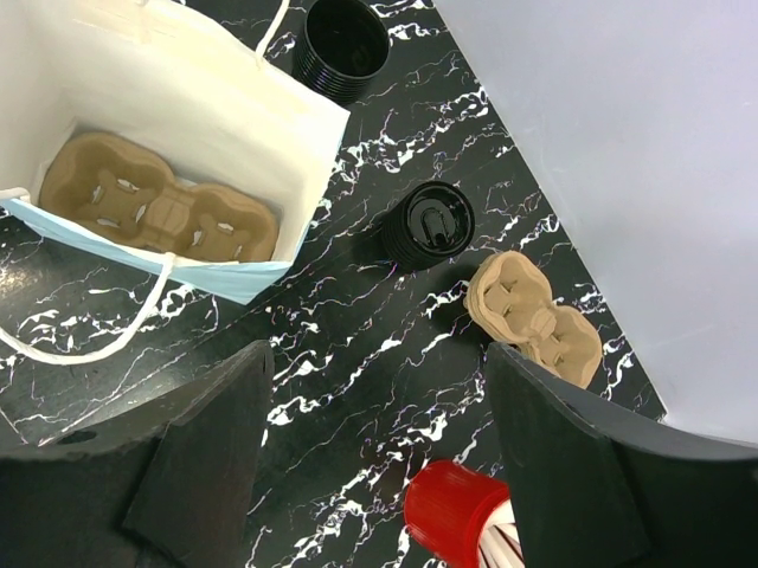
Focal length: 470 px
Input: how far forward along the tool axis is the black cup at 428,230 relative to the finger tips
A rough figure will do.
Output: 13 in
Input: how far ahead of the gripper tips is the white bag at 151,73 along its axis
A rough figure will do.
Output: 10 in
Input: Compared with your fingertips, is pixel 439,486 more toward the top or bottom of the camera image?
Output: Bottom
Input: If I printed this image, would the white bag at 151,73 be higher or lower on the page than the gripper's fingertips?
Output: Higher
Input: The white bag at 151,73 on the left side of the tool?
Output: Yes
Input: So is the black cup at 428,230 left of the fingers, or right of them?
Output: Right
